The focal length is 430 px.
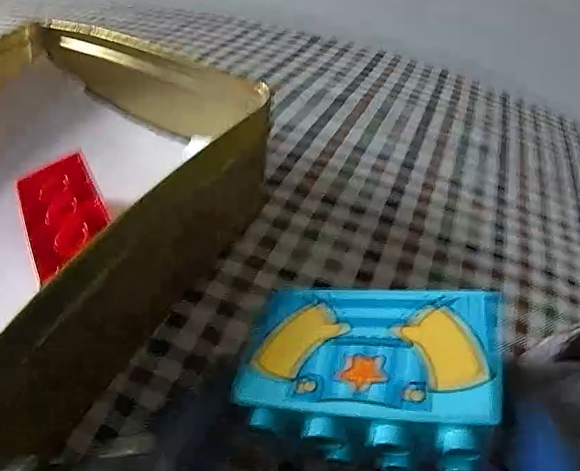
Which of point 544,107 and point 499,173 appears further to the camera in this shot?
point 544,107

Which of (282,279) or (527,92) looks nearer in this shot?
(282,279)

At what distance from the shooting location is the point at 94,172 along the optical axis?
0.591 ft

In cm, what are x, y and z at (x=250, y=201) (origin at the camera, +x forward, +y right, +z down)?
(16.9, -1.6, -1.3)

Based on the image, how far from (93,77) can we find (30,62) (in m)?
0.053

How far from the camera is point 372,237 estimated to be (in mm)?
180

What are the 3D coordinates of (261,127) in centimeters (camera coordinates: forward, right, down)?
(15.0, -1.1, -3.9)

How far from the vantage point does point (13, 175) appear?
0.571 feet

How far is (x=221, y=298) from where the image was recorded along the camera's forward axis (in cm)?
15.2

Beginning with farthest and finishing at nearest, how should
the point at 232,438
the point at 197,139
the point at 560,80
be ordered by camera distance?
the point at 560,80 > the point at 197,139 > the point at 232,438

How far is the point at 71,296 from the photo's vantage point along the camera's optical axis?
9.8cm

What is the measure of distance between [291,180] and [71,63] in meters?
0.154

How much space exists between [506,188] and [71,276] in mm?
217

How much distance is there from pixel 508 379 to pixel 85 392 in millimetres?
118

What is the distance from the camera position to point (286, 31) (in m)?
0.342

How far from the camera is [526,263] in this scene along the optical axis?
178 millimetres

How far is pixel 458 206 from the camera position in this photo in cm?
20.1
